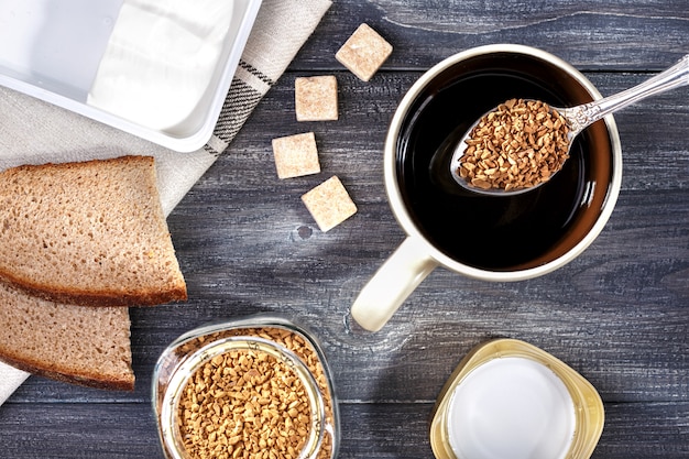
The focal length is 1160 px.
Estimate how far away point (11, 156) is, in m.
0.471
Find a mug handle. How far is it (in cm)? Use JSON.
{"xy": [392, 284], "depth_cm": 39.6}
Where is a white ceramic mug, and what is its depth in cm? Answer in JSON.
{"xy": [422, 200], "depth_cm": 43.6}
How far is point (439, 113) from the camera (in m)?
0.433
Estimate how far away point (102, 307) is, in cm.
47.3
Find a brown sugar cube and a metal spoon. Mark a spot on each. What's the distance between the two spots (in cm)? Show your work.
Brown sugar cube: pixel (363, 52), depth ≈ 46.2 cm
Metal spoon: pixel (582, 120), depth ≈ 40.2 cm
Gap across the image ≈ 8.2 cm
Depth gap = 46.2 − 40.2 = 6.0 cm
Straight-line distance = √(gap across the image² + depth gap²) = √(8.2² + 6.0²) = 10.2 cm
